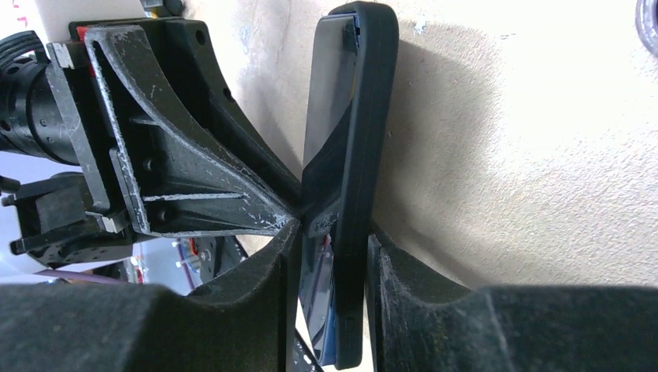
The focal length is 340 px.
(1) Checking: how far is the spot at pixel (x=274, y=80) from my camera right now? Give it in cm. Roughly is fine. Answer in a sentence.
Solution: The spot at pixel (x=274, y=80) appears at a camera distance of 22 centimetres.
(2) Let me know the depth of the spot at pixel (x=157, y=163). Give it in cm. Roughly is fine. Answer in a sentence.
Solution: Relative to the camera, the spot at pixel (x=157, y=163) sits at a depth of 17 centimetres.
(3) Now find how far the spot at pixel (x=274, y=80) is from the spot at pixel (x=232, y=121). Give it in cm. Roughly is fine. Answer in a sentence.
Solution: The spot at pixel (x=232, y=121) and the spot at pixel (x=274, y=80) sit about 5 centimetres from each other.
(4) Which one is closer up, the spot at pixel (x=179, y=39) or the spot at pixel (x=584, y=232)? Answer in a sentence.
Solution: Of the two, the spot at pixel (x=179, y=39) and the spot at pixel (x=584, y=232), the one nearest the camera is the spot at pixel (x=584, y=232).
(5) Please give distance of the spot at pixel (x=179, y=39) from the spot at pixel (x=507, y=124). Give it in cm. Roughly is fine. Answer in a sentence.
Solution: The segment joining the spot at pixel (x=179, y=39) and the spot at pixel (x=507, y=124) has a length of 16 centimetres.
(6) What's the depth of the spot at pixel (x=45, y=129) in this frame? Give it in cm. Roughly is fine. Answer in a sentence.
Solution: From the lens, the spot at pixel (x=45, y=129) is about 17 centimetres away.
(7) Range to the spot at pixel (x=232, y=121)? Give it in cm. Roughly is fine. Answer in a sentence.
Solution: The spot at pixel (x=232, y=121) appears at a camera distance of 18 centimetres.
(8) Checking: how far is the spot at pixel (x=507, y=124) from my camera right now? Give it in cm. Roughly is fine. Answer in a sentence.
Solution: The range from the camera to the spot at pixel (x=507, y=124) is 11 centimetres.
